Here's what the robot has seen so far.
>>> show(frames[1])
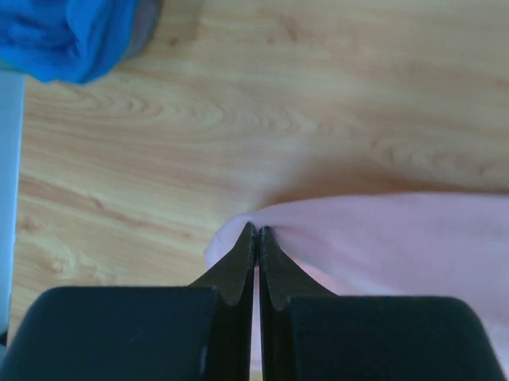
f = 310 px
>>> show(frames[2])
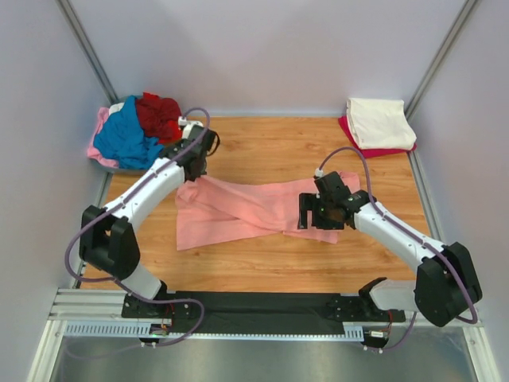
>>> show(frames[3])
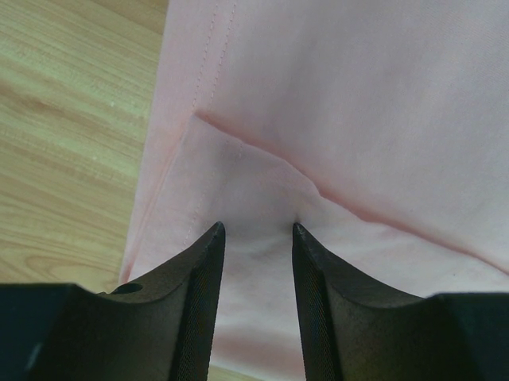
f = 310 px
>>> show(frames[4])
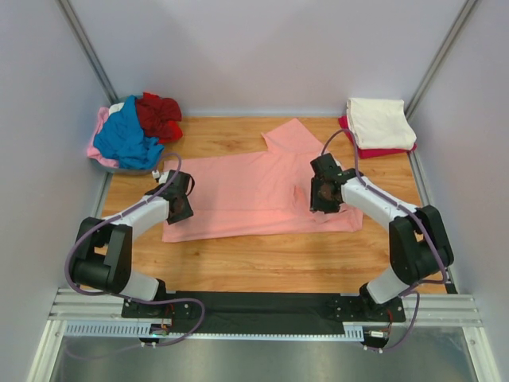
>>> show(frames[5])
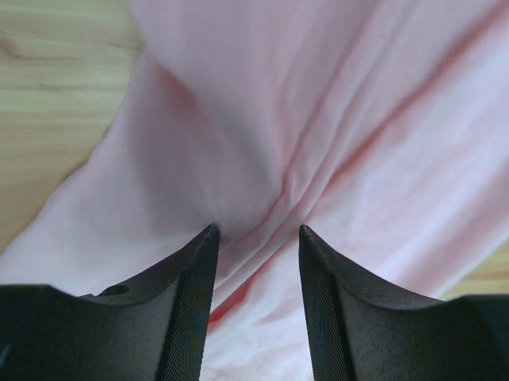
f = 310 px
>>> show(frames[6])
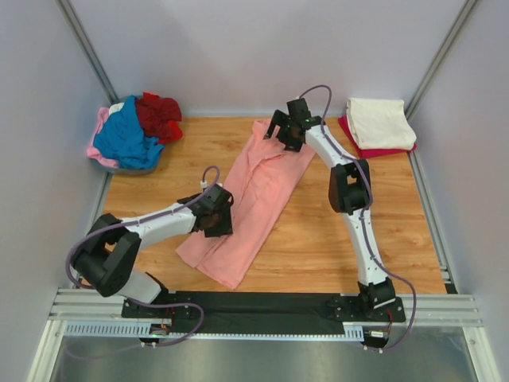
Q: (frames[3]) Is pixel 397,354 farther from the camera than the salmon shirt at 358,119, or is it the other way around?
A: salmon shirt at 358,119
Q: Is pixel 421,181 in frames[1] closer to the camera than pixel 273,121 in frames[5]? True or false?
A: False
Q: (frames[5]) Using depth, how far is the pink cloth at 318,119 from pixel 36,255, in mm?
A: 143
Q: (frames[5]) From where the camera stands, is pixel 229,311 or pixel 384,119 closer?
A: pixel 384,119
